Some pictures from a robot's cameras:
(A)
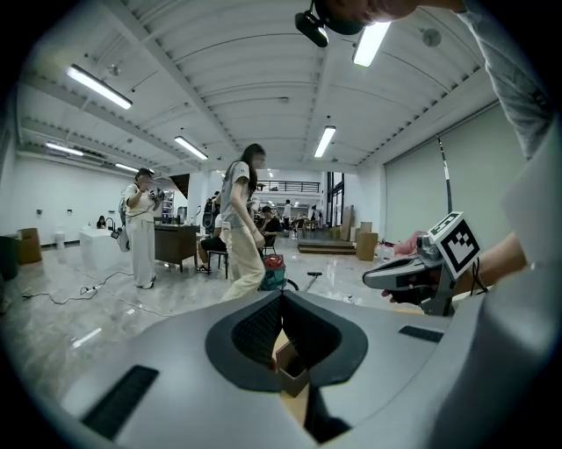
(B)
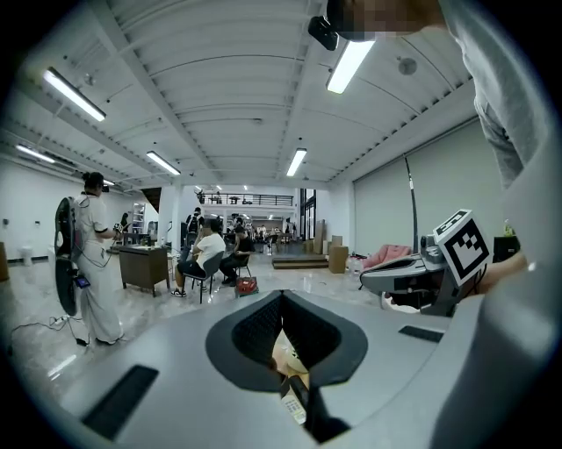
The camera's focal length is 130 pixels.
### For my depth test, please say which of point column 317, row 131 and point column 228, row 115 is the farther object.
point column 317, row 131

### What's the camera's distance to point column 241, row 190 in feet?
15.3 feet

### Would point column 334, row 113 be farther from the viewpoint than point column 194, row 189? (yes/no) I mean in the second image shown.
no

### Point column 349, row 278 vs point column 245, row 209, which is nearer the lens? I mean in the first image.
point column 245, row 209

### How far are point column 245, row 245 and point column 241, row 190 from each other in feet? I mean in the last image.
9.0 feet

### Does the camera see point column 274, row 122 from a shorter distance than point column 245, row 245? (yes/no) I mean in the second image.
yes

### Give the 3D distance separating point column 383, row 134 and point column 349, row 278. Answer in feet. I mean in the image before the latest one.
10.1 feet

